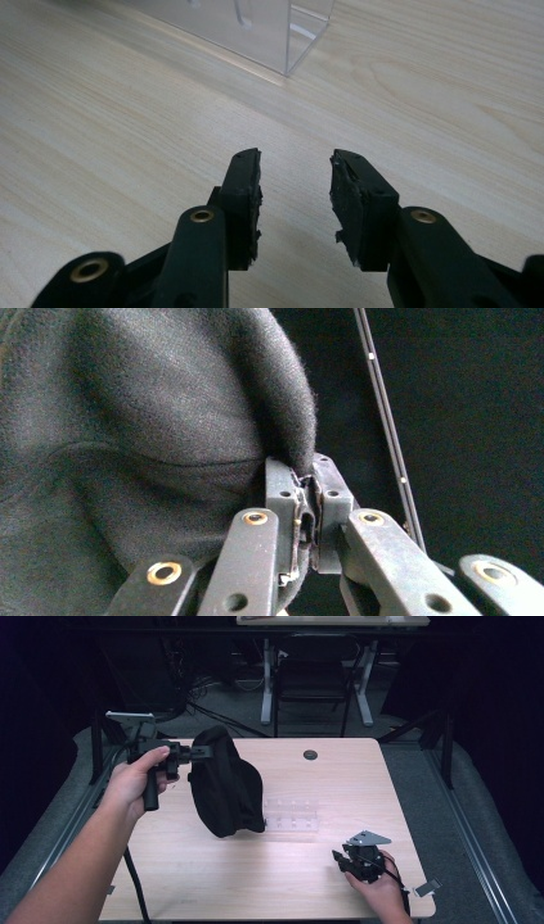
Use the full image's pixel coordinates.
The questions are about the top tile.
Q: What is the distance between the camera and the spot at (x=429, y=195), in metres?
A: approximately 0.144 metres
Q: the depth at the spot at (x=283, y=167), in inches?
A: approximately 6.0 inches
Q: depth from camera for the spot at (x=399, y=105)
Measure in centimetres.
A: approximately 17.1 centimetres
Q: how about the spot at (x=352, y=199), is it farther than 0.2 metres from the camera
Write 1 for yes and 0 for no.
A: 0
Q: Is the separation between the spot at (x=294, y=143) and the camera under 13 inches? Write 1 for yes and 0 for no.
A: 1
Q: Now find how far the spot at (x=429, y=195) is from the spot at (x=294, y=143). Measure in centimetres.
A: approximately 7.6 centimetres
